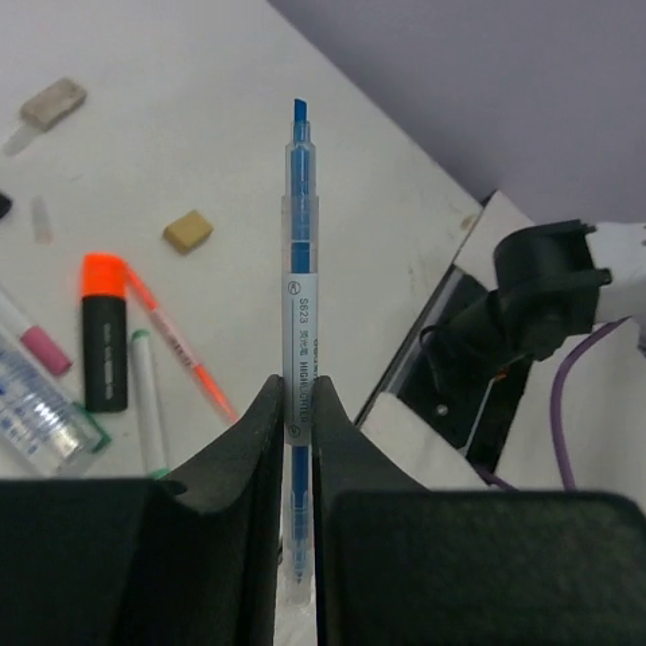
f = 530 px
Input: Do you think the blue pen at x=299, y=218 or the grey eraser at x=63, y=97 is closer to the camera?
Output: the blue pen
Input: What's the camera's distance to the orange highlighter at x=162, y=319?
Output: about 35.2 centimeters
Input: Edge to edge, how wide is the grey eraser at x=63, y=97?
Output: about 2.5 centimeters
Input: From this vantage point, how far off is the blue-capped bottle at x=24, y=409?
Output: about 27.3 centimeters
